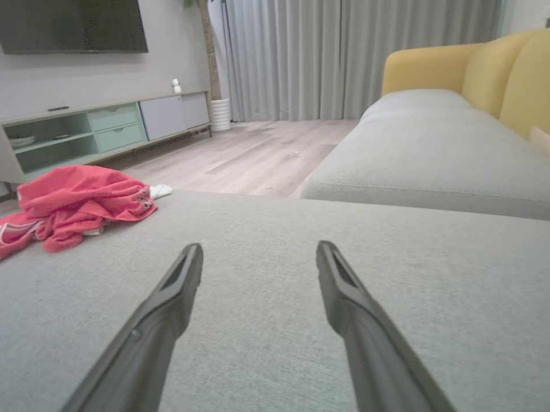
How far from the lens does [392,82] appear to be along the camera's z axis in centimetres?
264.3

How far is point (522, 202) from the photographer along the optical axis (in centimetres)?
53.3

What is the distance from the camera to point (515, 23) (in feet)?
7.670

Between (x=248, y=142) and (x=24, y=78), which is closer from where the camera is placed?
(x=24, y=78)

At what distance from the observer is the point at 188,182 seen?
1.843 metres

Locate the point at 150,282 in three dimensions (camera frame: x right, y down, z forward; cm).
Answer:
(-13.3, 8.2, 28.7)

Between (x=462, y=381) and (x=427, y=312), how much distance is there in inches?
2.27

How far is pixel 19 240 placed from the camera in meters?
0.393

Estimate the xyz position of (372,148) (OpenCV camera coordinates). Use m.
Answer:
(0.262, -0.154, 0.793)

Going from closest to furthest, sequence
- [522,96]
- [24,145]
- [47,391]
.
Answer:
1. [47,391]
2. [522,96]
3. [24,145]

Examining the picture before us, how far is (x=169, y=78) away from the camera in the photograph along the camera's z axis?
3.138m

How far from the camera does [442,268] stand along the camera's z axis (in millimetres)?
275

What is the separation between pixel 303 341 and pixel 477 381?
0.113 metres

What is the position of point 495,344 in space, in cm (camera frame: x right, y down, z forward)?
(15.6, 9.8, 19.6)

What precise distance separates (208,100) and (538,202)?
3.148 meters

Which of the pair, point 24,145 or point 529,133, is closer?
point 529,133

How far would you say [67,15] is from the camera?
199.4cm

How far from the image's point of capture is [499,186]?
55.9 cm

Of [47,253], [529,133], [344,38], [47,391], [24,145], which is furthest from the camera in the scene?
[344,38]

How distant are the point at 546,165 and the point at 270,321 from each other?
0.748 m

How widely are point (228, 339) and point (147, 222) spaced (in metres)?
0.276

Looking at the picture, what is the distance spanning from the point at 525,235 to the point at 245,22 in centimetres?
426.2

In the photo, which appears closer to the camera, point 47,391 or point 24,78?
point 47,391
